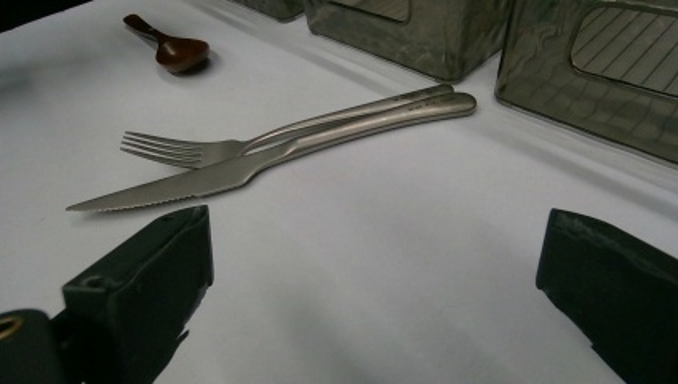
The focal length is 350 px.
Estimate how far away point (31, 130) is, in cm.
26.1
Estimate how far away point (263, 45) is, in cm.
29.3
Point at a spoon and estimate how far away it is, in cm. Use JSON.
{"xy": [183, 52], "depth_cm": 27.2}
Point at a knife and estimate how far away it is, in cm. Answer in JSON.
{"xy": [227, 175], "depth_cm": 18.7}
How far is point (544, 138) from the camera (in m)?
0.174
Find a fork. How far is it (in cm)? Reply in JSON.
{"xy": [183, 154], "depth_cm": 20.4}
